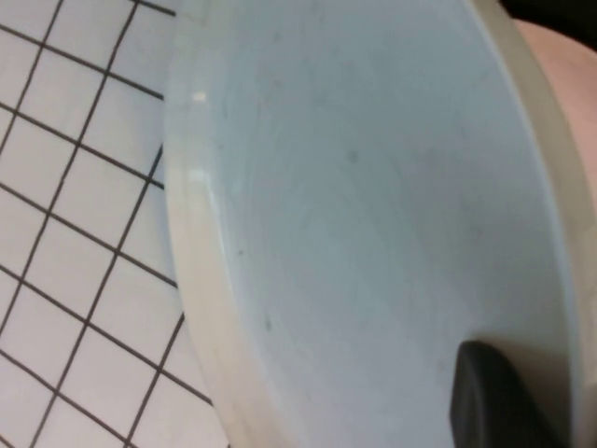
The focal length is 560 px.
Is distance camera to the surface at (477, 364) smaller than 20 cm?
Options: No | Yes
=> Yes
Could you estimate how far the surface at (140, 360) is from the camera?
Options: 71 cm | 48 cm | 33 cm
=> 33 cm
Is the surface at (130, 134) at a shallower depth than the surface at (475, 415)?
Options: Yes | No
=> No
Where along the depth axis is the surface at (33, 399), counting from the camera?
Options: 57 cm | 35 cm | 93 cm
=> 35 cm
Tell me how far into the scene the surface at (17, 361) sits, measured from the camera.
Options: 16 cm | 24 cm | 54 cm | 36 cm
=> 36 cm
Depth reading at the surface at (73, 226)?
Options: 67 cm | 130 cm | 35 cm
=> 35 cm
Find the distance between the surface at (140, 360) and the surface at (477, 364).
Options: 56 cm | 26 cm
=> 26 cm
